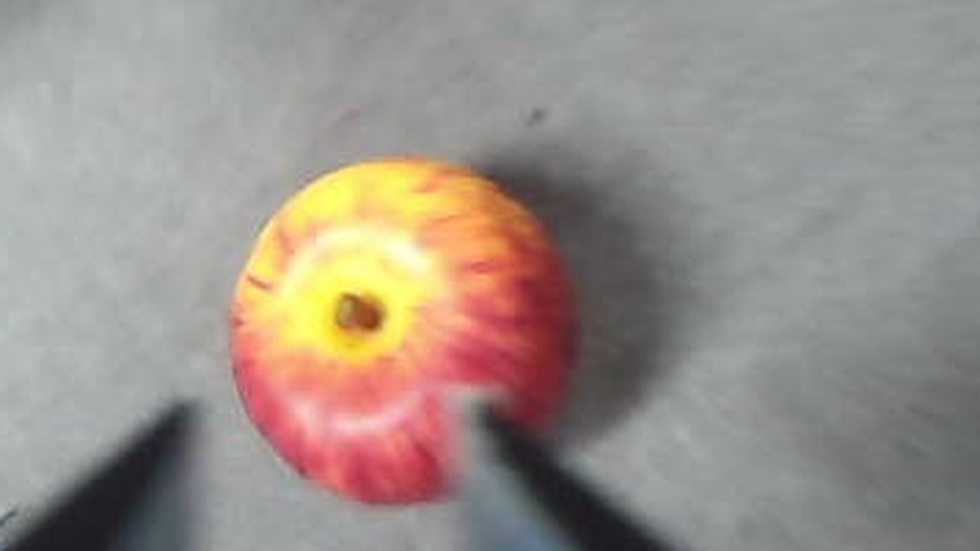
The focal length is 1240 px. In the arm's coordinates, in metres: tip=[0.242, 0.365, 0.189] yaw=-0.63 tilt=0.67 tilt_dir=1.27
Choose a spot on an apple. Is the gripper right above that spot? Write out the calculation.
Apple: at (406, 287)
Where the gripper would land: (509, 480)
Gap right in the picture ≈ -0.013 m
Gap up in the picture ≈ 0.035 m
Picture right, in the arm's axes = (cos(yaw), sin(yaw)) = (cos(-0.63), sin(-0.63)) = (0.808, -0.589)
Picture up, in the arm's axes = (-sin(yaw), cos(yaw)) = (0.589, 0.808)
Move = gap right · picture right + gap up · picture up = -0.013 · (0.808, -0.589) + 0.035 · (0.589, 0.808) = (0.010, 0.036) m
New position = tip + move = (0.242, 0.365) + (0.010, 0.036) = (0.252, 0.401) m
Length of the move = √(0.010² + 0.036²) = 0.037 m
Lined up (within 0.02 m)? 0.037 ≥ 0.02, so no
